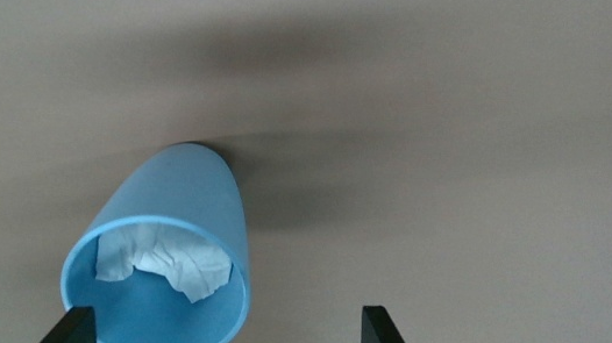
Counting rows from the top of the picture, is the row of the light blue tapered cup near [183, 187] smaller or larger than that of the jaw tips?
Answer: smaller
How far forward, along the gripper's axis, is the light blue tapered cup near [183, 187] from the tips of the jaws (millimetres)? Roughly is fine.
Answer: 42
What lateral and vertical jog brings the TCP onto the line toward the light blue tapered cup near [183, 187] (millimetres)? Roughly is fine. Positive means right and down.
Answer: -23, -40
